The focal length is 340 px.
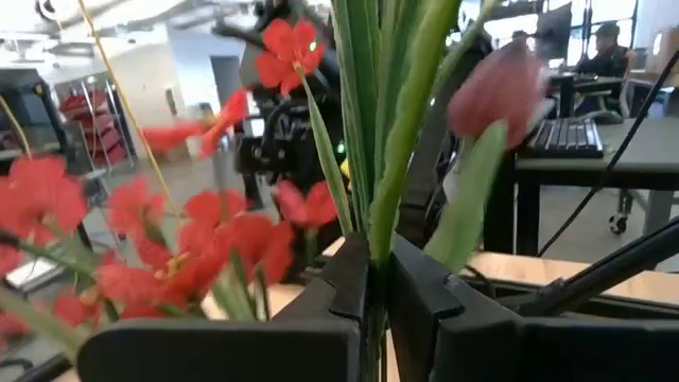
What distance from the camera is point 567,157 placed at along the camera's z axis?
795mm

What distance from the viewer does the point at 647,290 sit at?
1.377 ft

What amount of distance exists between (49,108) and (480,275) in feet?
8.845

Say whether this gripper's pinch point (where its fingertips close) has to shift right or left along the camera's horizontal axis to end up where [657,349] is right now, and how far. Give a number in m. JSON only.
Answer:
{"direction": "right", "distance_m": 0.022}

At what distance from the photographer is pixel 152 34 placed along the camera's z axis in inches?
150.38

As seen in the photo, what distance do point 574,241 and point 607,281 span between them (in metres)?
1.826

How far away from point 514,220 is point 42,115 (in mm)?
2679

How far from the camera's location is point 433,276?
0.075 meters

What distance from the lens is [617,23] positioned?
106.14 inches

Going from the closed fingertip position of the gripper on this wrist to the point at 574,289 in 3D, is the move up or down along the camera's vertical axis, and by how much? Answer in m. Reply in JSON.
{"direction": "down", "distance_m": 0.082}

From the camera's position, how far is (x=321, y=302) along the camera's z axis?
0.211 ft

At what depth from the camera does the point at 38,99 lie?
209.7 cm

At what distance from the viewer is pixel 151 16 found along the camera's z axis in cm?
377.1

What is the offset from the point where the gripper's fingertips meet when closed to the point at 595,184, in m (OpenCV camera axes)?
(0.537, -0.042, 0.625)

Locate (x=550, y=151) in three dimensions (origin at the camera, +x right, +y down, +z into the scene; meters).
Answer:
(0.496, -0.104, 0.814)

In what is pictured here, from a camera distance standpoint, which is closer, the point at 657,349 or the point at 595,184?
the point at 657,349

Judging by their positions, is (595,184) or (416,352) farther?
(595,184)

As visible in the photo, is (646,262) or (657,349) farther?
(646,262)

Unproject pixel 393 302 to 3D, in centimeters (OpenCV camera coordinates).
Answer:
(1.3, 2.9, 9.1)

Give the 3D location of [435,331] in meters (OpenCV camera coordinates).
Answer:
(0.017, 0.025, 0.061)

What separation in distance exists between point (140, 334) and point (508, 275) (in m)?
0.546

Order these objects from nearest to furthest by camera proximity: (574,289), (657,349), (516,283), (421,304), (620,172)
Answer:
(657,349), (421,304), (574,289), (516,283), (620,172)

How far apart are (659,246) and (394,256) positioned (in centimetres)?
33.2

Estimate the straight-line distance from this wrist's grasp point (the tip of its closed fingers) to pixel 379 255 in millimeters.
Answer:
20

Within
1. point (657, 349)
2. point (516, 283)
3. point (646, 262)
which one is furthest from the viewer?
point (516, 283)

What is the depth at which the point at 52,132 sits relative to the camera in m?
2.166
